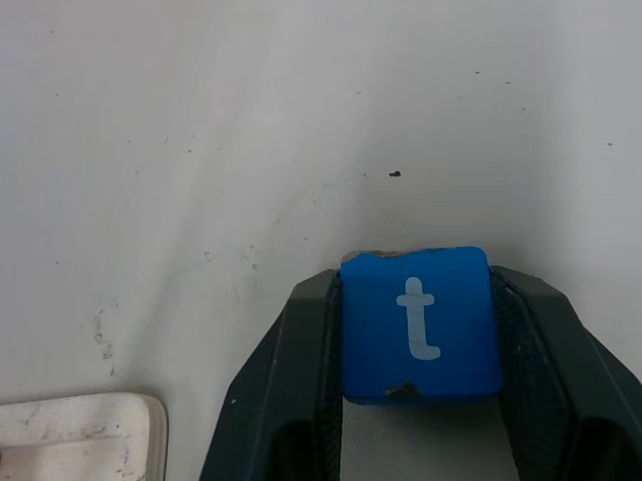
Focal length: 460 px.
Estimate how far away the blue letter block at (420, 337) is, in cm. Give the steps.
Real size ≈ 2.8 cm
Opposite edges: (417, 251), (423, 401)
Apparent size = √((423 - 417)² + (401 - 251)²) = 150 px
Depth = focal length · real size / apparent size = 460 · 2.8 / 150 = 8.6 cm
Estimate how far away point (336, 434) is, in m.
0.071
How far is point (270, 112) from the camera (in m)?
0.128
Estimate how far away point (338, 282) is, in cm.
8.9
